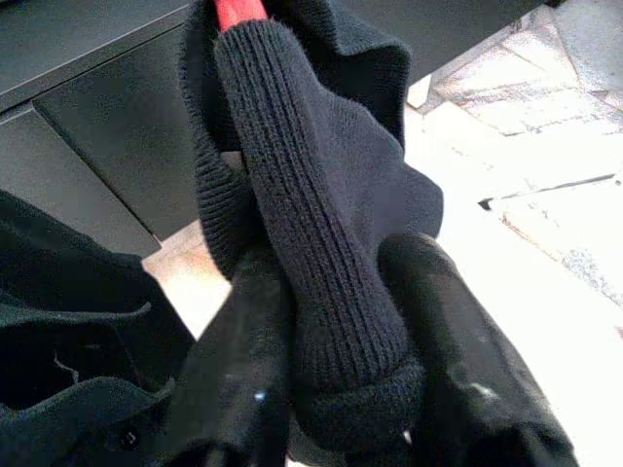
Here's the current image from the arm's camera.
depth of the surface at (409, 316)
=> About 2.6 inches from the camera.
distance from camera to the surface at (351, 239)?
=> Approximately 2.5 inches.
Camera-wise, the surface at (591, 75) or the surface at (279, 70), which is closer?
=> The closer one is the surface at (279, 70).
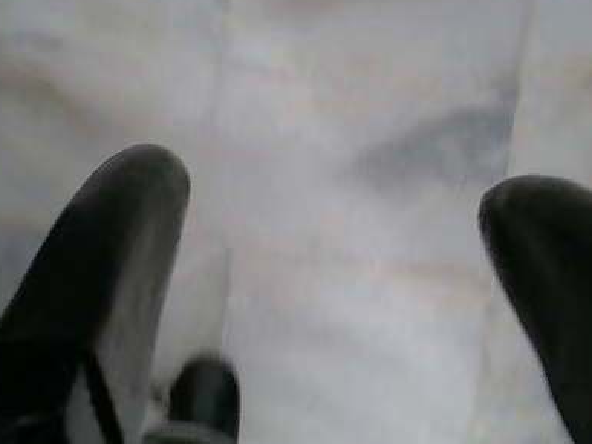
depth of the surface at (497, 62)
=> About 26.1 inches from the camera.
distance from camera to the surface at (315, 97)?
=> Approximately 25.6 inches.
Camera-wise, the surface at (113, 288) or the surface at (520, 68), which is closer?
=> The closer one is the surface at (113, 288).
